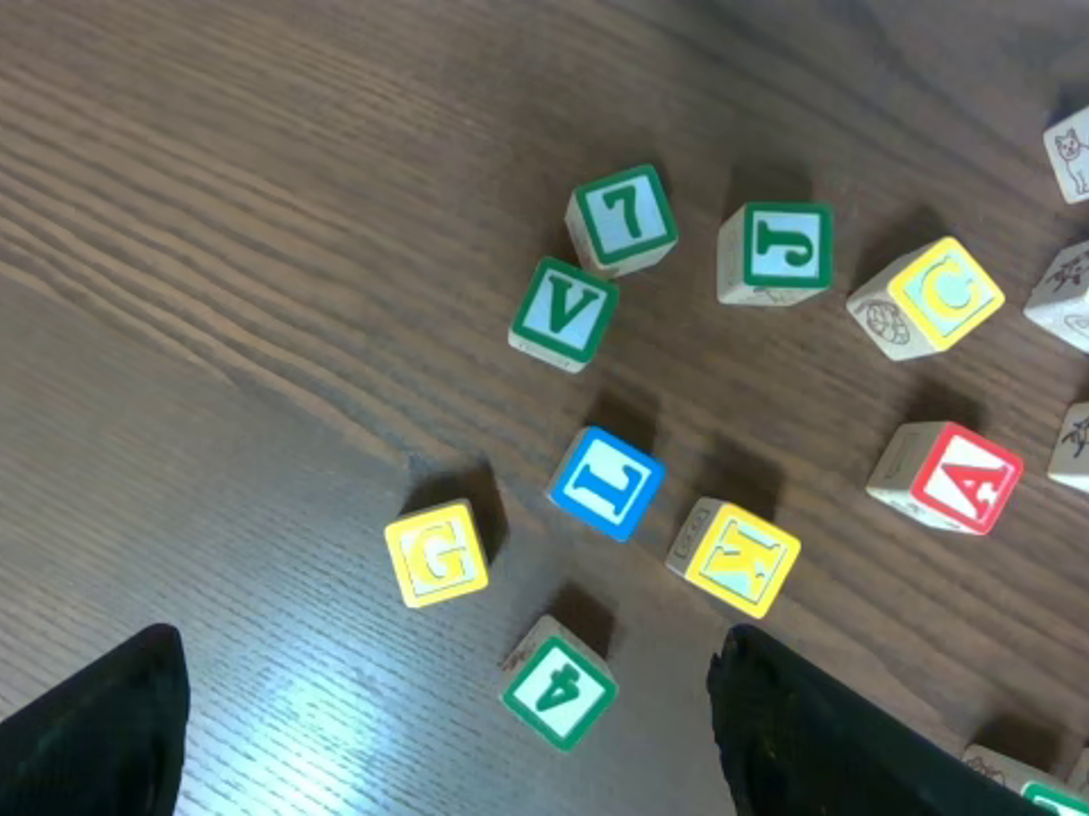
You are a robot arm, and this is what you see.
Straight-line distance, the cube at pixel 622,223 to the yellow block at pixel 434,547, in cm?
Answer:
Around 13.1 cm.
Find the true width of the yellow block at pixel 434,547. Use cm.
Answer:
Around 3.0 cm, I'd say.
